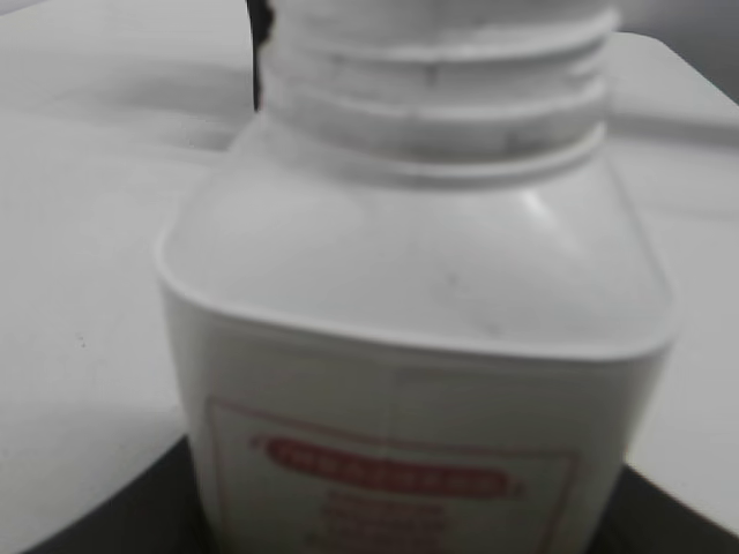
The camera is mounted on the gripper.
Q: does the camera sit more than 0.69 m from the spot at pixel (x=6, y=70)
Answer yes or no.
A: No.
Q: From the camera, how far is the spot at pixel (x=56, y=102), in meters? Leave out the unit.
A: 0.31
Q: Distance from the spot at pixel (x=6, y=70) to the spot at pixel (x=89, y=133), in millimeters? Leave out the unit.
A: 125
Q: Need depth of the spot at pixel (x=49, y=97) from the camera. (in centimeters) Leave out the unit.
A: 32
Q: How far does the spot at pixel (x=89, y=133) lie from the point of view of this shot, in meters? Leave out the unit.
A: 0.28
